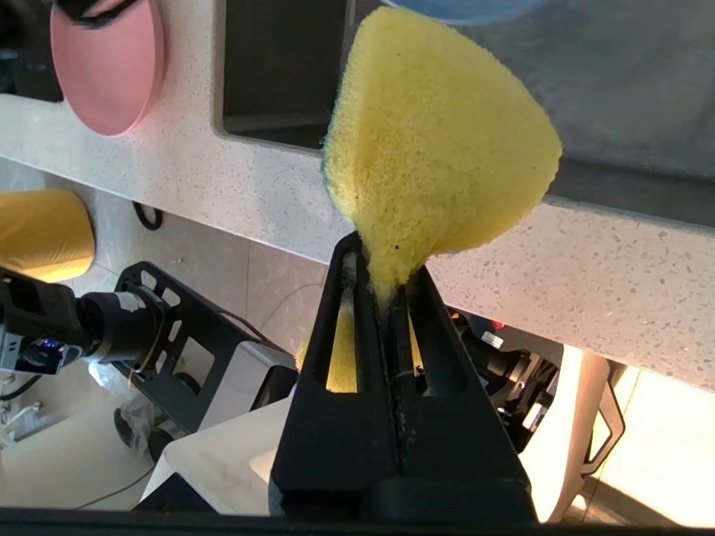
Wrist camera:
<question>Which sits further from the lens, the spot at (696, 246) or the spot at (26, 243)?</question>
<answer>The spot at (26, 243).</answer>
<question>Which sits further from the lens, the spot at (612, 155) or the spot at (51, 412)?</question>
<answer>The spot at (51, 412).</answer>
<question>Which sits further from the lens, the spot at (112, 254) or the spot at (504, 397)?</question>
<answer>The spot at (112, 254).</answer>
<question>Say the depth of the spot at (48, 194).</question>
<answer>2.12 m.</answer>
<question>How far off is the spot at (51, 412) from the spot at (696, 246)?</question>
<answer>3.64 m.</answer>
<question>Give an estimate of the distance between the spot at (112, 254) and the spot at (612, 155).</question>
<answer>2.18 m.</answer>
